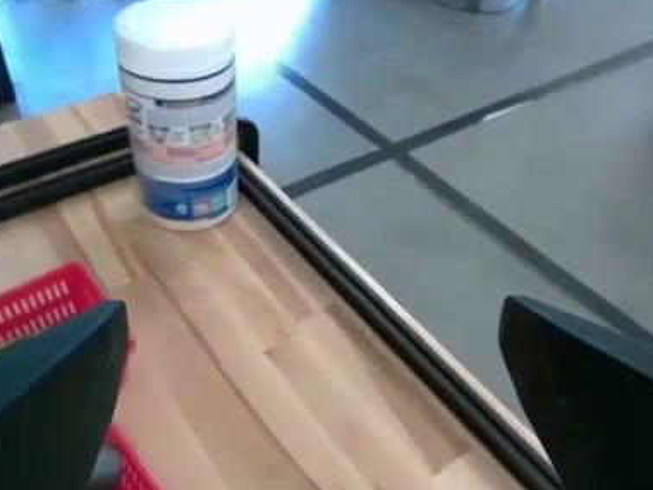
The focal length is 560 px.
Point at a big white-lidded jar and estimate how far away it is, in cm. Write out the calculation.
Pixel: (177, 109)
Edge pixels: (128, 114), (236, 109)
Span in the image = sqrt((236 - 128)**2 + (114 - 109)**2) = 108 px
Physical span ~ 9.9 cm
Distance from the camera = focal length * physical span / span in the image = 560 * 9.9 / 108 = 51.3 cm
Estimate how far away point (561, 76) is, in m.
2.79
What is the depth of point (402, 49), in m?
2.95
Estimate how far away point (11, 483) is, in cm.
6.8
